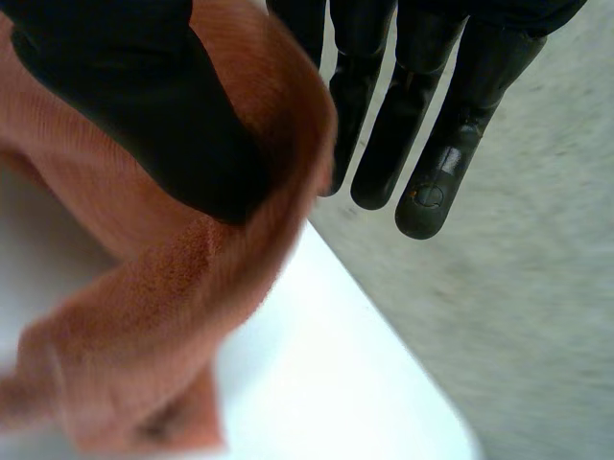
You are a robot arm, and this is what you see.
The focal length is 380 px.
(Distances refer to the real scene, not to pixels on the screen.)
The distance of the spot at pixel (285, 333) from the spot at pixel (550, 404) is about 44.4 centimetres.
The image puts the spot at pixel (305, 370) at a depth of 44.2 centimetres.
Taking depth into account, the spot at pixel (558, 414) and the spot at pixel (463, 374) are 14.1 centimetres apart.
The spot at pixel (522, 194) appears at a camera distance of 54.6 centimetres.
